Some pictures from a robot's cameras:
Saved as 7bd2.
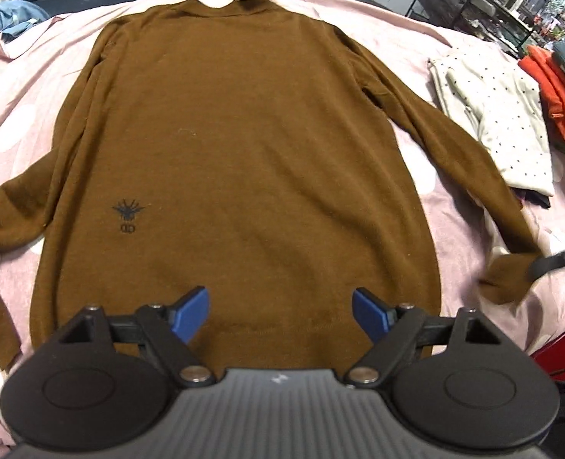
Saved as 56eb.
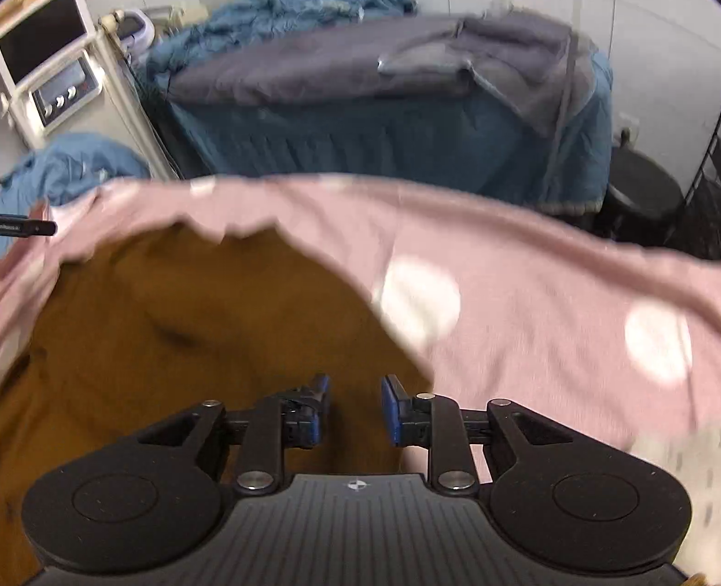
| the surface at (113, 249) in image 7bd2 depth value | 8.4 in |
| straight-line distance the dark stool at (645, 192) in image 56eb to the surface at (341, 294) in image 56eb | 35.0 in |
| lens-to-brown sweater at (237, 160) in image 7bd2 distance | 10.7 in |
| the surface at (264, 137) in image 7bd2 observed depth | 11.4 in |
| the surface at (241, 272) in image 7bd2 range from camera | 9.2 in |
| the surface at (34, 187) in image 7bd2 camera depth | 7.6 in |
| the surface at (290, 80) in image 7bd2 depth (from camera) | 12.9 in |
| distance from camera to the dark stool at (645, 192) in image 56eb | 25.3 in |
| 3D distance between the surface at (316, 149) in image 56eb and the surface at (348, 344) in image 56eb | 29.3 in |
